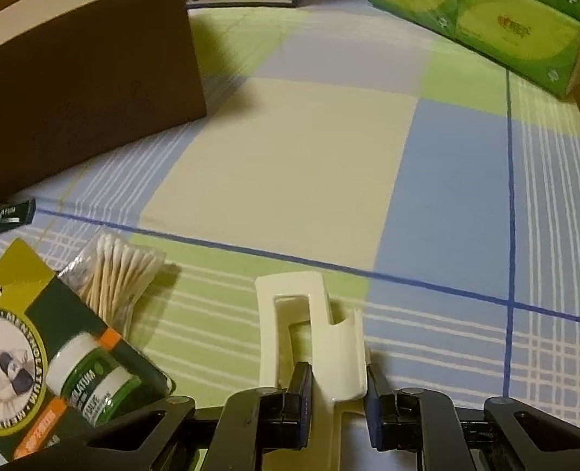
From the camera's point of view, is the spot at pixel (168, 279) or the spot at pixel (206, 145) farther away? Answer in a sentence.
Of the spot at pixel (206, 145) and the spot at pixel (168, 279), the camera is farther from the spot at pixel (206, 145).
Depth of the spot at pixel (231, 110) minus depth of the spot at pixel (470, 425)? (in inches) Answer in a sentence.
How much farther the spot at pixel (231, 110) is than the spot at pixel (470, 425) from the camera: 9.0 inches.
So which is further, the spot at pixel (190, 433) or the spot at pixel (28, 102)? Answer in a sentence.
Of the spot at pixel (190, 433) and the spot at pixel (28, 102), the one sitting further away is the spot at pixel (28, 102).
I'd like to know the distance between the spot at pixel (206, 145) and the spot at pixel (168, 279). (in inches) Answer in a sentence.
Measured point to point, the spot at pixel (206, 145) and the spot at pixel (168, 279) are 4.3 inches apart.
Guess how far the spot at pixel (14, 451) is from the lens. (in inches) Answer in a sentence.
The spot at pixel (14, 451) sits 5.5 inches from the camera.
